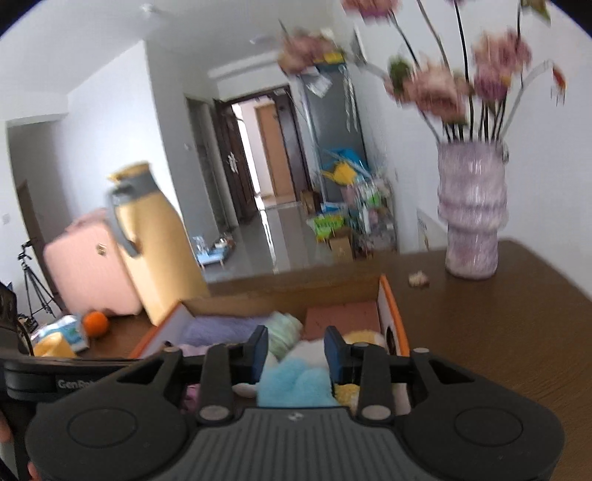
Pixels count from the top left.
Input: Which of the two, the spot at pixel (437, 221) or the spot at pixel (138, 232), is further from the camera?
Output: the spot at pixel (437, 221)
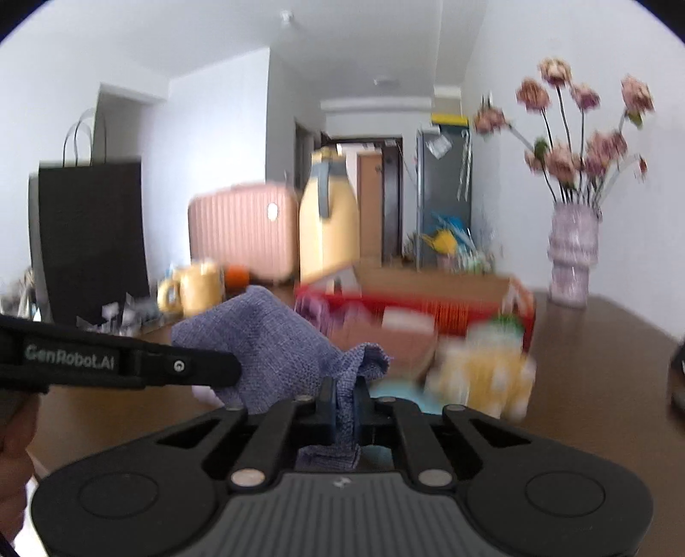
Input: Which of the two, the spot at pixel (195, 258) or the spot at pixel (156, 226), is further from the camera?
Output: the spot at pixel (156, 226)
